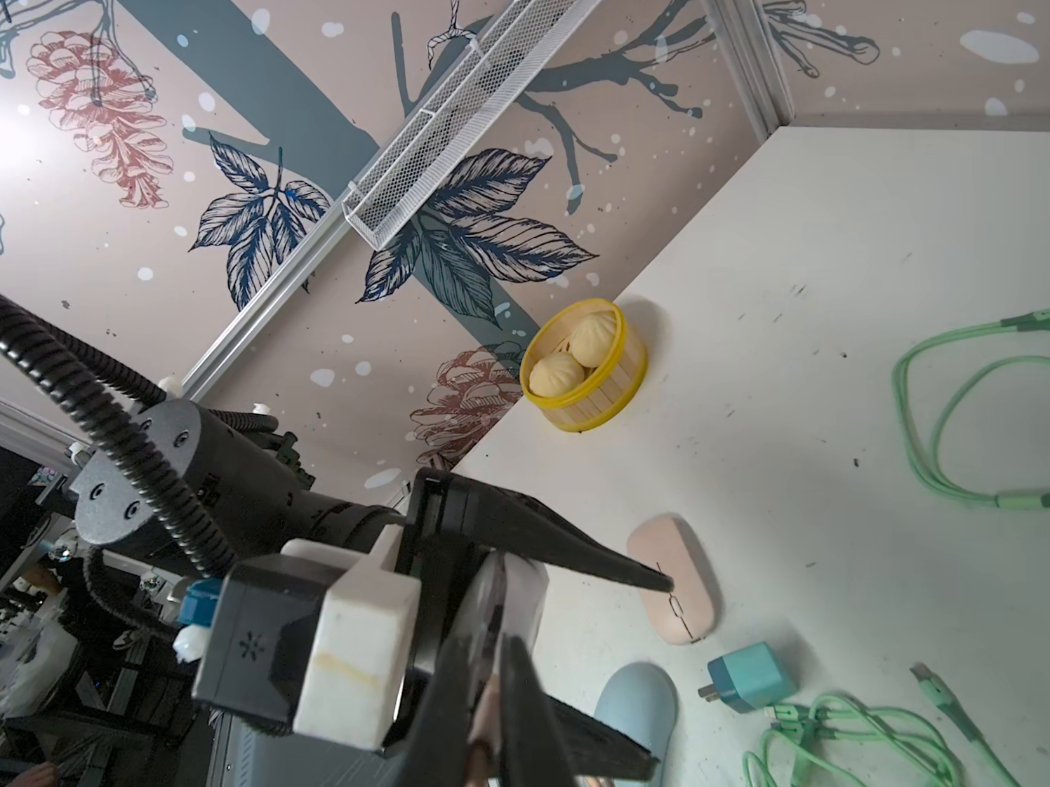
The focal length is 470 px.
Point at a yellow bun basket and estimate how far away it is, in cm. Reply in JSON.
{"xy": [583, 409], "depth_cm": 59.3}
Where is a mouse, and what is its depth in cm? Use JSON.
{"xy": [681, 614], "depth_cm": 40.2}
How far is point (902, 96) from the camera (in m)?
0.562
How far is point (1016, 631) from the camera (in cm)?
28.7
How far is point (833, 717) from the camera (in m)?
0.320
